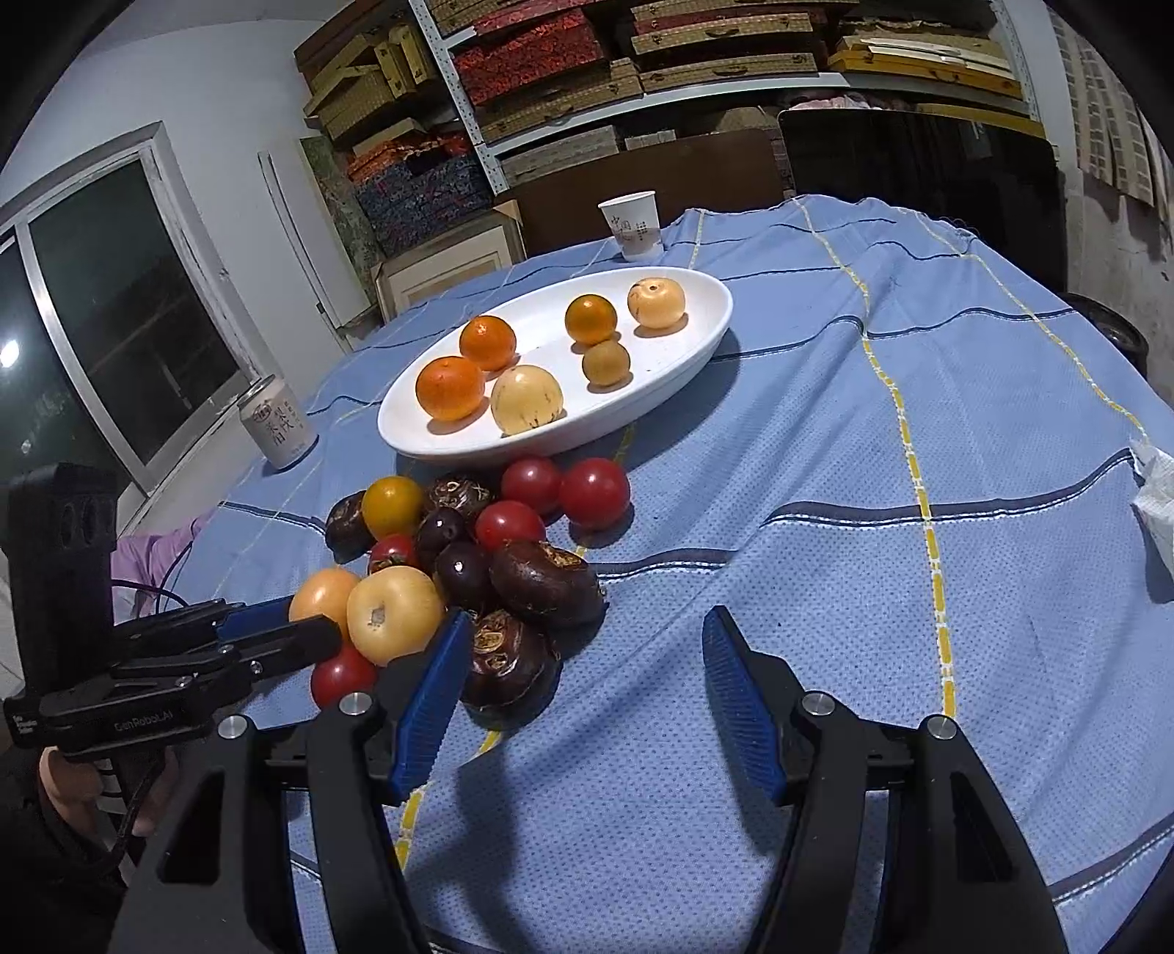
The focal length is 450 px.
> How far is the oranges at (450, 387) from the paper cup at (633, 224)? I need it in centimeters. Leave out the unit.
35.6
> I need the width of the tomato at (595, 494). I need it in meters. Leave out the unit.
0.030
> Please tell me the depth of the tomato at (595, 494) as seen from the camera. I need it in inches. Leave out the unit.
7.2
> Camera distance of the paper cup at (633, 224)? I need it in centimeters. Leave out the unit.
47.1
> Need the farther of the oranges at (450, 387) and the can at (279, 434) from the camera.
can
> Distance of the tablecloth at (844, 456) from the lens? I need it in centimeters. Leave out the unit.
17.2
